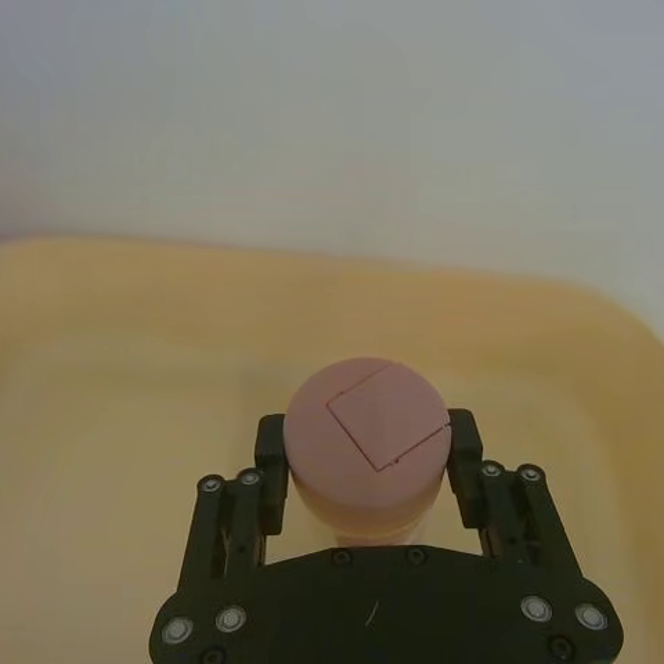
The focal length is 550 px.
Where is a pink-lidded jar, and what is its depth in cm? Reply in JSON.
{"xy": [365, 422], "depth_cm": 16.2}
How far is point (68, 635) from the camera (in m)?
0.24
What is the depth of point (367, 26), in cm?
18.7
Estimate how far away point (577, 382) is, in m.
0.29
